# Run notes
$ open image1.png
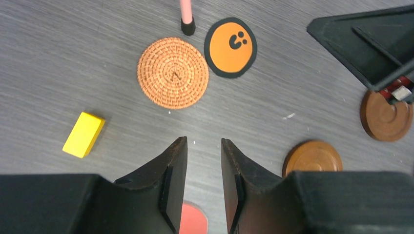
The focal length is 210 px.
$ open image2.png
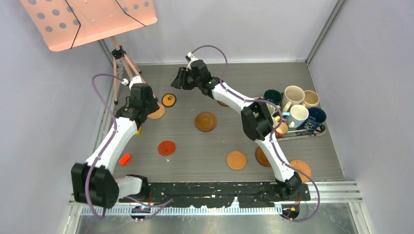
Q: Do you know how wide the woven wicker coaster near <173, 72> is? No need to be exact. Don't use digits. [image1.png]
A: Ten centimetres
